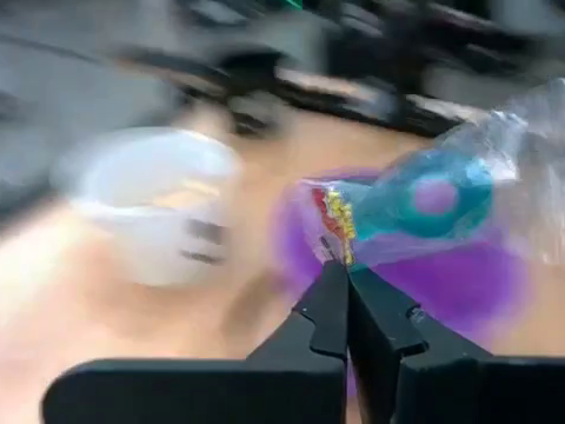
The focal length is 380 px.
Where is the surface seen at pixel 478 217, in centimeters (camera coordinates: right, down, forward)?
(6.0, 0.2, 11.4)

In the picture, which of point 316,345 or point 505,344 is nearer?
point 316,345

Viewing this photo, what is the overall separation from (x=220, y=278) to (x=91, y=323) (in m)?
0.130

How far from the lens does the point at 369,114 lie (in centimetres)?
71.2

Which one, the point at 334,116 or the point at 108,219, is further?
the point at 334,116

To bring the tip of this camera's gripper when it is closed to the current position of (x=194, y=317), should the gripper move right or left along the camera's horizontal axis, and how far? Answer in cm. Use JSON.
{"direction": "left", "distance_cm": 10.3}

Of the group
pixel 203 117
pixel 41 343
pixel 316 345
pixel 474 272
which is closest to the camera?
pixel 316 345

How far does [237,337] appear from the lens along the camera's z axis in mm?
365

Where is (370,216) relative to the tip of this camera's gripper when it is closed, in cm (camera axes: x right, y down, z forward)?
(1.0, -1.9, 0.5)

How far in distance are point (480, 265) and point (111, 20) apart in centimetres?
521.1

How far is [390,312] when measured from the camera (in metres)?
0.071

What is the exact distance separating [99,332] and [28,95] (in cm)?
313.0

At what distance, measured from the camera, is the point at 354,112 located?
0.725 m

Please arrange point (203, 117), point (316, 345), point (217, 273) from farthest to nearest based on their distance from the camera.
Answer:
point (203, 117)
point (217, 273)
point (316, 345)

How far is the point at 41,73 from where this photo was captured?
3204 mm

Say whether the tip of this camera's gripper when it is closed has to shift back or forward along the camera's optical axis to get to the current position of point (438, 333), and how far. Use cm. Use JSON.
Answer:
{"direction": "back", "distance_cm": 4.6}

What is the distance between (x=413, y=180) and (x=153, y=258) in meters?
0.312

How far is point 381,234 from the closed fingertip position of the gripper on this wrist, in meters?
0.019

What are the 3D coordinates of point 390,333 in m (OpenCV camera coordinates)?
(0.018, 0.021, 0.063)

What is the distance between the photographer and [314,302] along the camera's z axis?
0.252ft

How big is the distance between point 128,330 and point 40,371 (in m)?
0.074

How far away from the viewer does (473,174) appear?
0.116m

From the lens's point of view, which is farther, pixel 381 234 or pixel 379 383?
pixel 381 234

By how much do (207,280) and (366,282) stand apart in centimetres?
35.2

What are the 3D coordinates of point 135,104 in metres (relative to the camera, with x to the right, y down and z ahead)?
(-1.053, -0.777, 2.816)

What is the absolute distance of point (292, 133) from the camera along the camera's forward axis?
0.692 m

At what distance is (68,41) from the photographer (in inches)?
151.43
